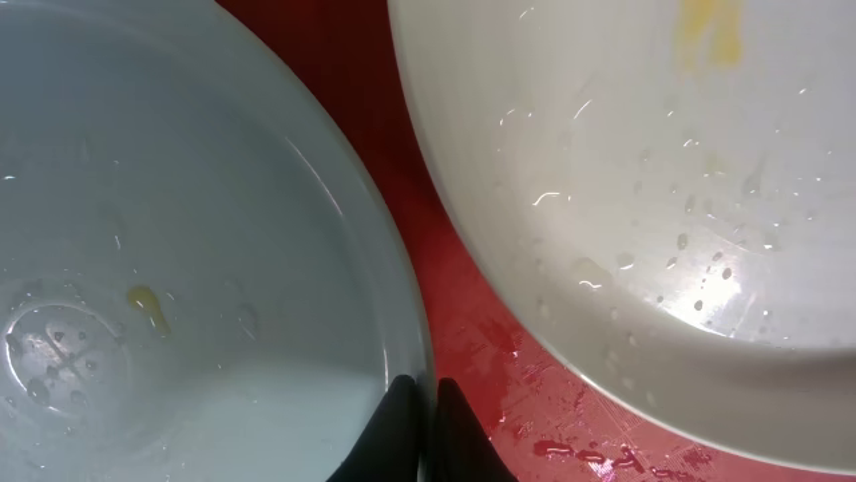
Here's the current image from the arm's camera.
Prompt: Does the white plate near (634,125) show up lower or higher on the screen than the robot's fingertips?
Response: higher

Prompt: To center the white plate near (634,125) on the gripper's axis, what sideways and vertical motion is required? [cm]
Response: 4.3 to the right; 5.6 up

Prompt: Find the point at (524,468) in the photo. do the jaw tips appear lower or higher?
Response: higher

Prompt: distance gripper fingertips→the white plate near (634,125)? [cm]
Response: 7.2

